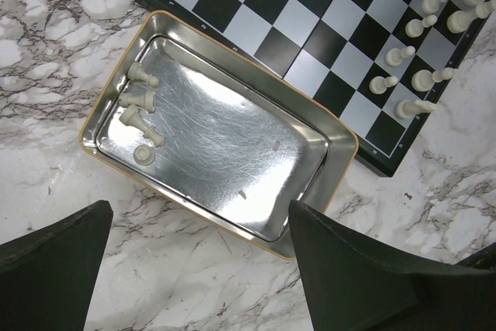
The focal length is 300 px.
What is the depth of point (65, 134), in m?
0.250
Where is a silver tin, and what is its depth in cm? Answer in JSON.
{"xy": [332, 138], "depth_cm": 26.8}
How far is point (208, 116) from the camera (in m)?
0.265
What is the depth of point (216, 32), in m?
0.249
